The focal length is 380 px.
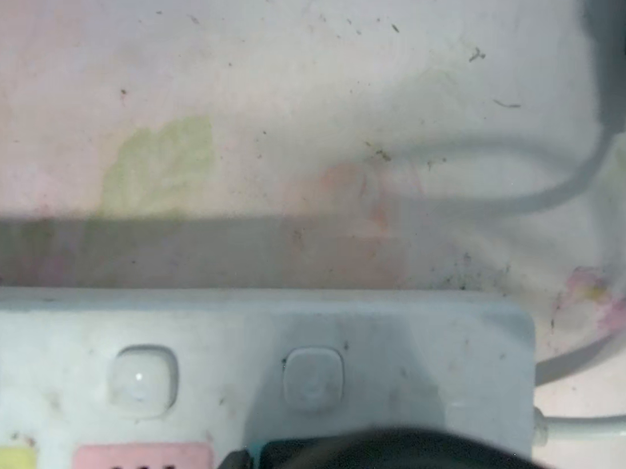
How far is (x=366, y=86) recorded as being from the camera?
12.8 cm

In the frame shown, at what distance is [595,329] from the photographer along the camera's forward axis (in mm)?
128

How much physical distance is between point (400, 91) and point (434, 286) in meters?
0.06

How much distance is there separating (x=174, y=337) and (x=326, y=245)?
54 mm

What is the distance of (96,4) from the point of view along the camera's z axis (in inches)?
5.05

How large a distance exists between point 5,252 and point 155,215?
0.05m

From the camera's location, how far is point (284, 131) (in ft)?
0.42

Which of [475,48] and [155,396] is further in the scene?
[475,48]

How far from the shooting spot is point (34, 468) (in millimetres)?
95

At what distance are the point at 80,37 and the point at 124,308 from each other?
8.6 cm

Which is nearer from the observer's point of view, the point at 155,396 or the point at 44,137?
the point at 155,396

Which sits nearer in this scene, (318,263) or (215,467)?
(215,467)

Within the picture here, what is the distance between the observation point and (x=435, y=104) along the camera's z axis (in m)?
0.13

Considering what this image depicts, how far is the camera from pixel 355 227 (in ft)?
0.42

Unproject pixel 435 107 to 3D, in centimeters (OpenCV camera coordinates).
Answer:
(4.2, -4.0, 12.8)

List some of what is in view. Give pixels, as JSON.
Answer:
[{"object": "socketed plug", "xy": [277, 455]}]

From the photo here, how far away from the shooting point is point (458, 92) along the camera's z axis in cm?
12.9

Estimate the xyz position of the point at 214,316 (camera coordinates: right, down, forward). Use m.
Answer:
(-0.023, 0.019, 0.094)
